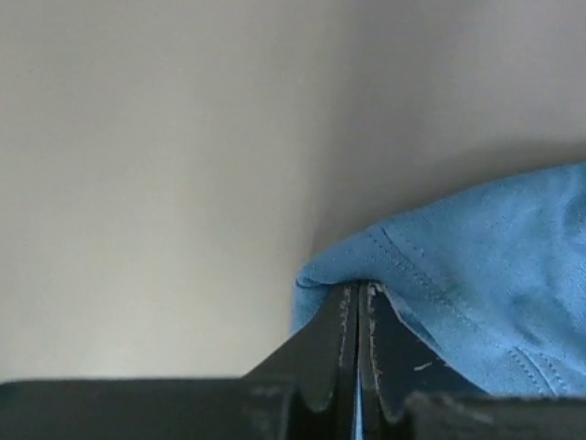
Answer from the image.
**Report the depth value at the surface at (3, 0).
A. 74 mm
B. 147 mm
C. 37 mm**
B

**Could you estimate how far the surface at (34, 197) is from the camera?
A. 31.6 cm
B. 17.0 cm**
B

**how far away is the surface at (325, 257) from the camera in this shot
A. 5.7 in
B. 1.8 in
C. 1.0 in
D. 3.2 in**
A

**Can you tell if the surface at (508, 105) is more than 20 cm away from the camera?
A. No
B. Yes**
A

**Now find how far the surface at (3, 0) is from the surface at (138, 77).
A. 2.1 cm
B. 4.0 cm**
B

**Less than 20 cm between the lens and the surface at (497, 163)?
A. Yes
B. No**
A

